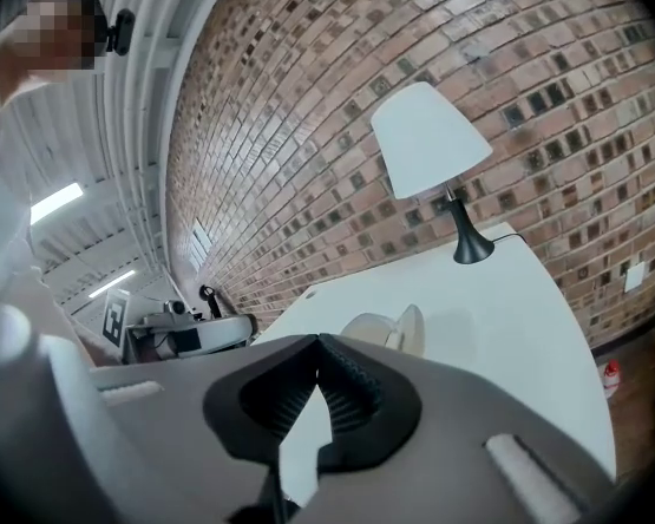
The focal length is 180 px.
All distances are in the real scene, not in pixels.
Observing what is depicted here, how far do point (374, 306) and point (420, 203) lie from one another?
305mm

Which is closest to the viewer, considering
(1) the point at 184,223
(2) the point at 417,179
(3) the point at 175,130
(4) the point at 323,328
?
(2) the point at 417,179

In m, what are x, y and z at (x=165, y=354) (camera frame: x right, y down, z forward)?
(-0.146, 0.089, 0.119)

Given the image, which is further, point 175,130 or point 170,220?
point 170,220

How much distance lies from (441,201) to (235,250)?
1.218 metres

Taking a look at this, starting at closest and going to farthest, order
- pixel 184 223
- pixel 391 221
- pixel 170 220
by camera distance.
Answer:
pixel 391 221
pixel 184 223
pixel 170 220

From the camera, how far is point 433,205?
43.4 cm

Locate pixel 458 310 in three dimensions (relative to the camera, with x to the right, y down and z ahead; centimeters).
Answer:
(21.9, 8.5, 26.1)

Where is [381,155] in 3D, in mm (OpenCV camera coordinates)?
(154, -294, 435)

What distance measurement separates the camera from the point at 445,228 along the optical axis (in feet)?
1.459

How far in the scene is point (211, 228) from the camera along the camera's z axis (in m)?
1.237

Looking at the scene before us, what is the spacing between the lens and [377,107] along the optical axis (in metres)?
0.370

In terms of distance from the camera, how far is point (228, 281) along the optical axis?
154.7 centimetres

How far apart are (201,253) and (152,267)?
10.061 feet

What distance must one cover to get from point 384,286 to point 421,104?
42.2 cm

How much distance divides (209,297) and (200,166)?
1447mm

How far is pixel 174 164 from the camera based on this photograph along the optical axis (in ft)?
3.862

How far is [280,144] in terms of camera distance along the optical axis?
575mm

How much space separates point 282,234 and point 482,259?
74.3cm

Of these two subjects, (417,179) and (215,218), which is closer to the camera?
(417,179)

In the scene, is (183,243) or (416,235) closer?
(416,235)

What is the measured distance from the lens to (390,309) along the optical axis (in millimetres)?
381

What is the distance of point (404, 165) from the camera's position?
281 mm
